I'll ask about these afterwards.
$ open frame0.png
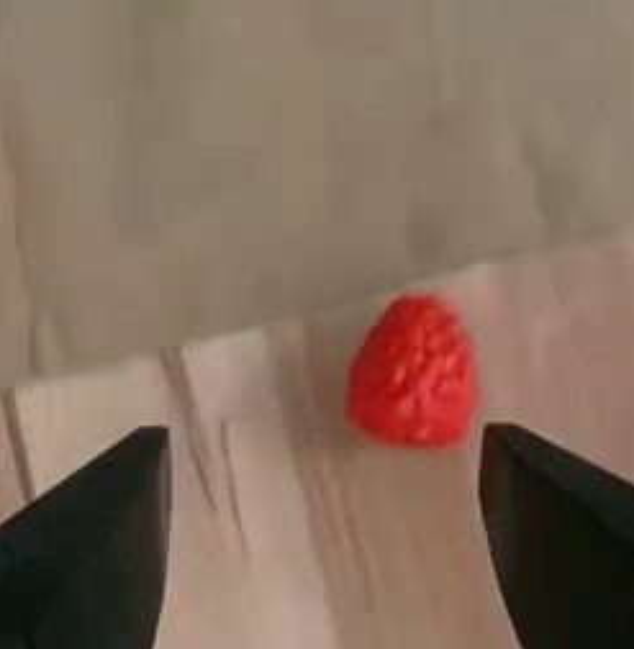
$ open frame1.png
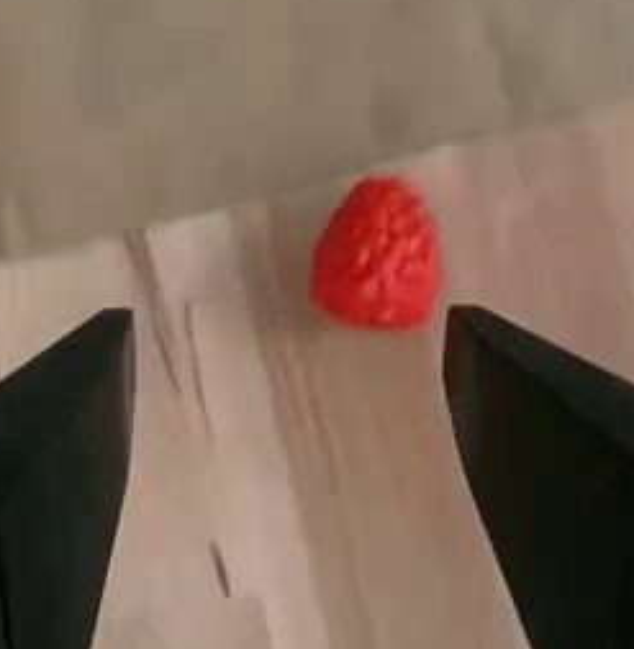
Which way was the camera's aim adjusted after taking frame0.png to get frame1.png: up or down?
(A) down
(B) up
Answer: A
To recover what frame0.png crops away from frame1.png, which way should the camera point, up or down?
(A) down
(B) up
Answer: A
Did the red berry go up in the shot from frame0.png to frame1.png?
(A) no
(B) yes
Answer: B
